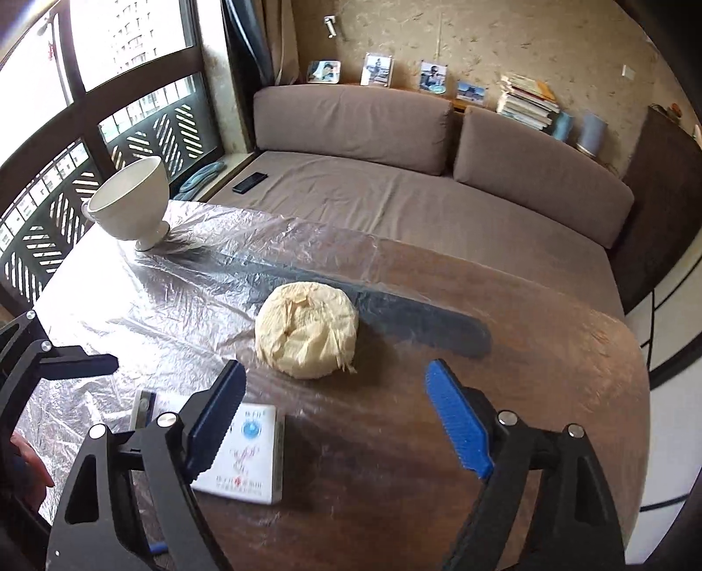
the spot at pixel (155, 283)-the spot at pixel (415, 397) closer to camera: spot at pixel (415, 397)
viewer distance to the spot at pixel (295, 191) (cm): 99
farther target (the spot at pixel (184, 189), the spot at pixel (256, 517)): spot at pixel (184, 189)
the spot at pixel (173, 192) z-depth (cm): 110
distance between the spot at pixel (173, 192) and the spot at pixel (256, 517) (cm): 141
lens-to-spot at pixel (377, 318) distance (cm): 17
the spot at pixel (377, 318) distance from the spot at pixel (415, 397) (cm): 6
